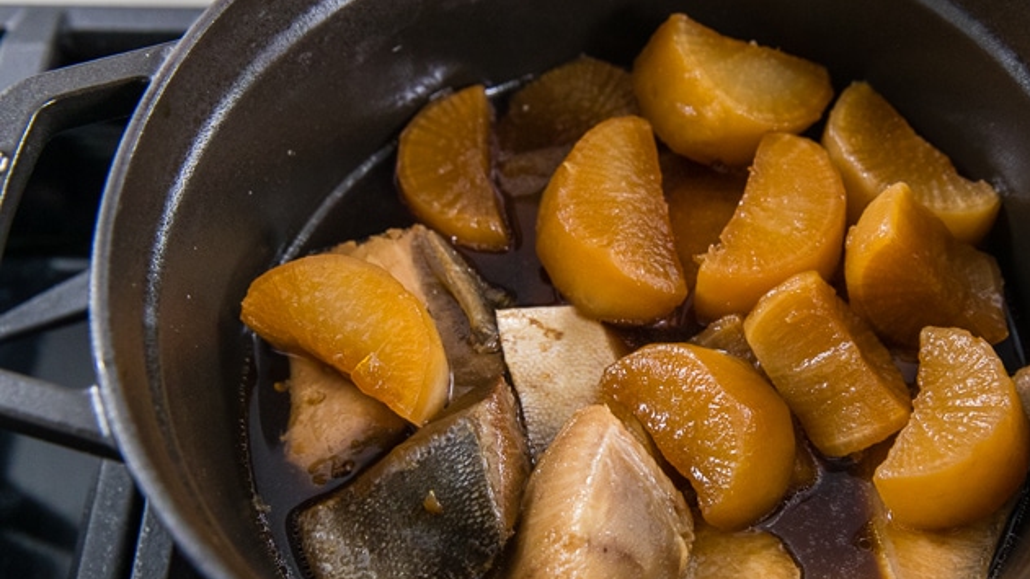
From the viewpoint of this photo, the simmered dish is 40.3cm away.
